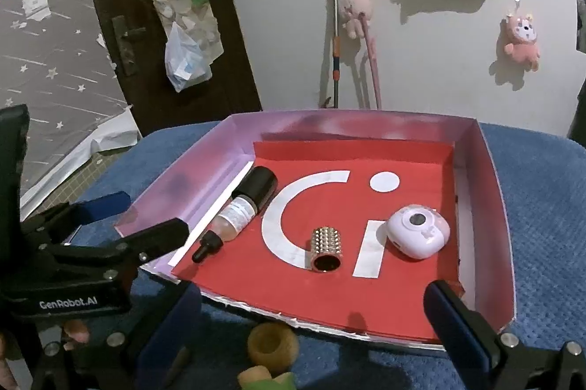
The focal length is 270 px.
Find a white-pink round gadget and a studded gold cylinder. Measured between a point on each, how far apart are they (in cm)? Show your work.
White-pink round gadget: pixel (419, 232), depth ≈ 19.6 cm
Studded gold cylinder: pixel (327, 250), depth ≈ 20.5 cm
Gap across the image ≈ 7.2 cm
Depth gap = 20.5 - 19.6 = 0.9 cm
Straight-line distance = √(gap across the image² + depth gap²) = √(7.2² + 0.9²) = 7.3 cm
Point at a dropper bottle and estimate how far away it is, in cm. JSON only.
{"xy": [240, 213], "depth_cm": 26.3}
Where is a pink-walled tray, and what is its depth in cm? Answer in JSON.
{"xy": [487, 182], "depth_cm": 18.4}
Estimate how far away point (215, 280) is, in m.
0.230
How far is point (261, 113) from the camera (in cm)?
33.3
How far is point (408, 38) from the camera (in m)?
1.008
